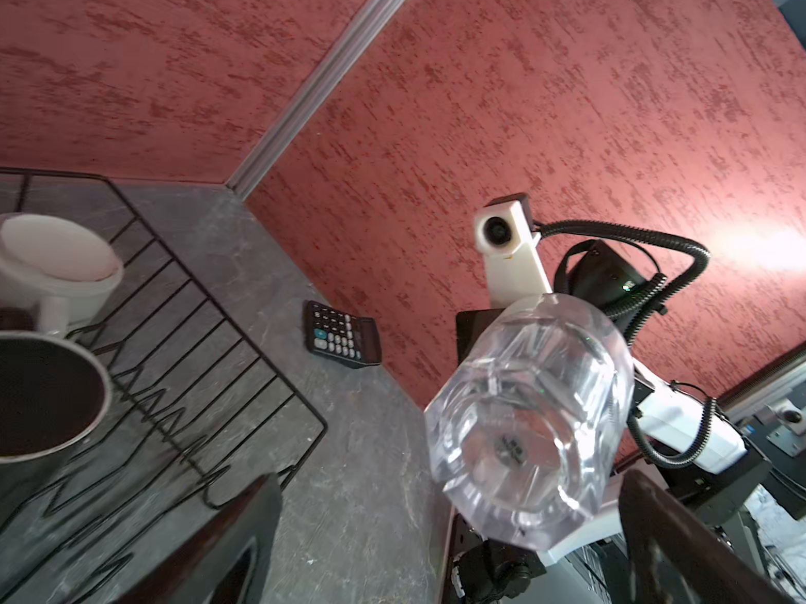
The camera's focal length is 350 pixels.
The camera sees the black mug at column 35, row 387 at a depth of 21 cm.
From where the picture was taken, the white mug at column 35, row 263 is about 26 cm away.
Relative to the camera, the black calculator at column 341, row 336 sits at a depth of 66 cm.
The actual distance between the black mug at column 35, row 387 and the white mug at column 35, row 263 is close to 11 cm.
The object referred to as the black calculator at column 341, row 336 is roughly 15 cm long.
